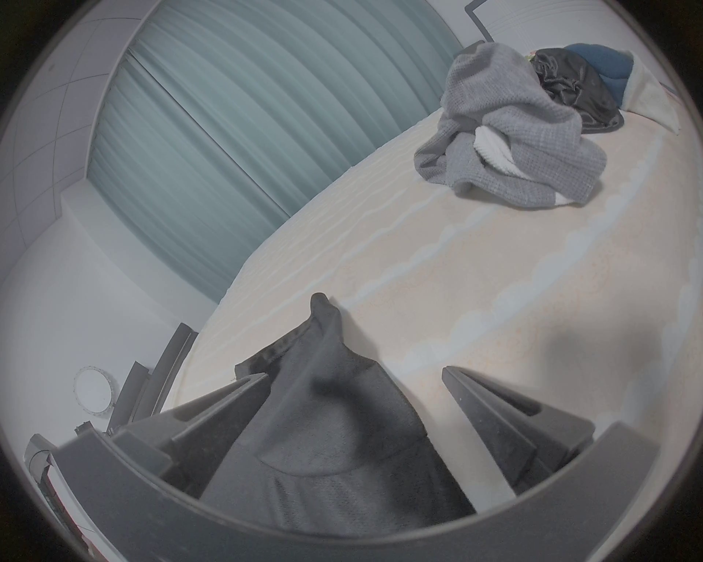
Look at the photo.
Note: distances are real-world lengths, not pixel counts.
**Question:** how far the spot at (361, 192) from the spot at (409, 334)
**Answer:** 14.5 in

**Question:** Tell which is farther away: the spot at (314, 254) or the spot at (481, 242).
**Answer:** the spot at (314, 254)

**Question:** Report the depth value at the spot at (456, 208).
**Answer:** 6.2 in

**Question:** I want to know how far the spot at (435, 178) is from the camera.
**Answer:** 8.3 in

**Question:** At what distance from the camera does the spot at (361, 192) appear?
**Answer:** 15.7 in

